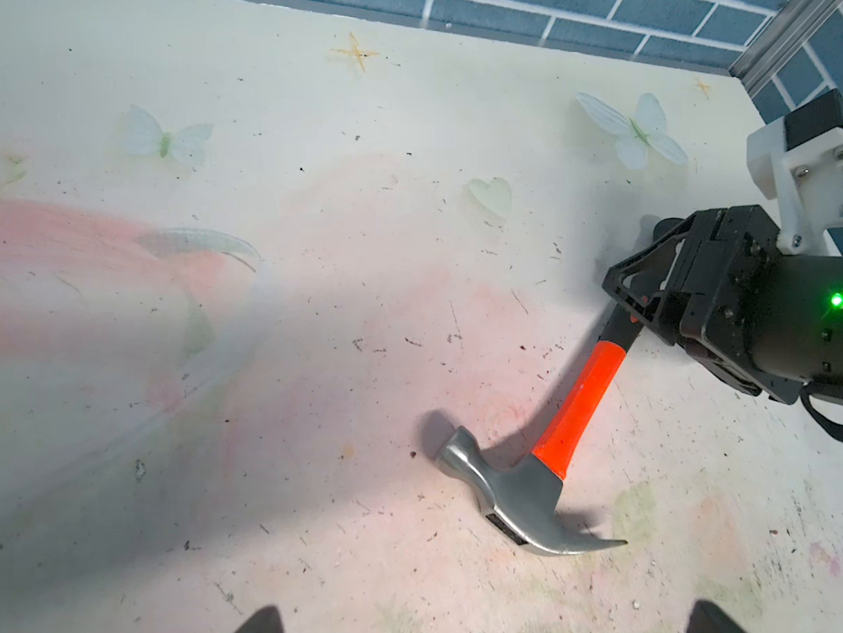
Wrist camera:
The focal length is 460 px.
**Vertically, in the gripper's view, how far is the white screwed bracket at [806, 168] from the jaws' center line in centimeters? Roughly is fine. Write numbers in words.**
six centimetres up

**Identify whether the white screwed bracket at [806, 168] is left or right of the gripper in the image.**
right

**Is the orange-red shaft at [580, 407] on the gripper's right or left side?**
right

